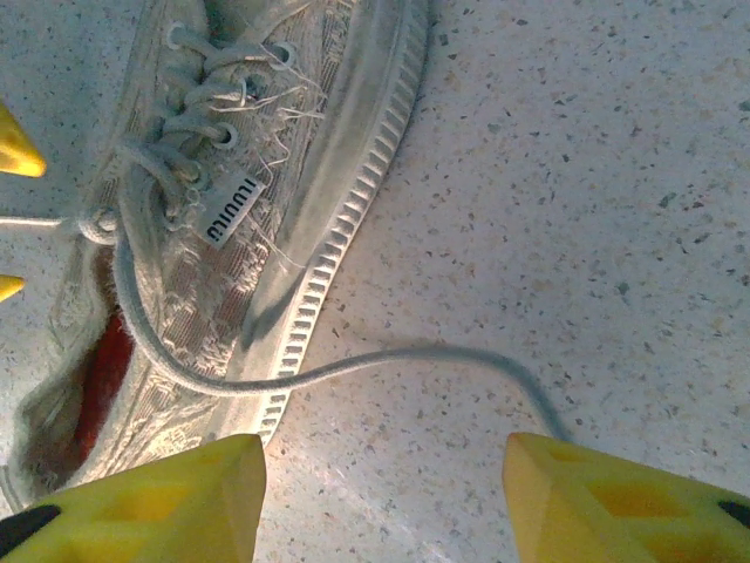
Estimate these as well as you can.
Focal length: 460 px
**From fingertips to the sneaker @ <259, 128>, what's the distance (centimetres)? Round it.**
10 centimetres from the fingertips.

